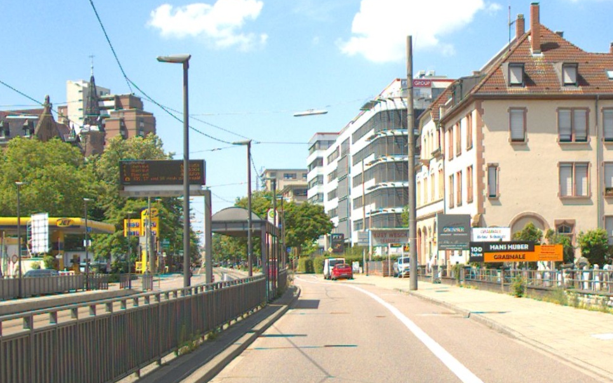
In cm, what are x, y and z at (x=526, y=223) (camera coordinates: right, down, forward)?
(1143, 158, 5277)

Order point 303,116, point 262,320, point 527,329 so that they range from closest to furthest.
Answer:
point 527,329 → point 262,320 → point 303,116

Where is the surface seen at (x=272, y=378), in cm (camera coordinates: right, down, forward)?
(-43, 228, 1310)

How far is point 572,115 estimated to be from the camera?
65400 mm

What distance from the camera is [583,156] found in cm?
6516

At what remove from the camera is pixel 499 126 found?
65.1 metres

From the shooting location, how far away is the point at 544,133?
214 ft

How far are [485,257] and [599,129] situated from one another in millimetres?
18074

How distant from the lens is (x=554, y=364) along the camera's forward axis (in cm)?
1487

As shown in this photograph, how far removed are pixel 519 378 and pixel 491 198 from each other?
172 ft

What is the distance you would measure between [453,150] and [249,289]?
47.2 meters

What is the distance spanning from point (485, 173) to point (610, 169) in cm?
826

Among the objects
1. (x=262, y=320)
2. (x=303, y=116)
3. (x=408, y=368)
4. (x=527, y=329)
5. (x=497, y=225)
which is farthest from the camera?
(x=497, y=225)

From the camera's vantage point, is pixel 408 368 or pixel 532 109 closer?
pixel 408 368

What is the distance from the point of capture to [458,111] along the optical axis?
230 ft

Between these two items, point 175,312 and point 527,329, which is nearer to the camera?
point 175,312

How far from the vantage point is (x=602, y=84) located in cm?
6607

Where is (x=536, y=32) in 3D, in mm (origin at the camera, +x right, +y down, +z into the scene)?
(15461, -10200, 68631)

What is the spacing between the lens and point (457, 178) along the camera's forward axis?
71.6 metres

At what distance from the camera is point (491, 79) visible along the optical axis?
6614cm

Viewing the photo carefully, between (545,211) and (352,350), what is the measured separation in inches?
1948

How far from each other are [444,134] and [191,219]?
60725 mm

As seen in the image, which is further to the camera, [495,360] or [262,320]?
[262,320]
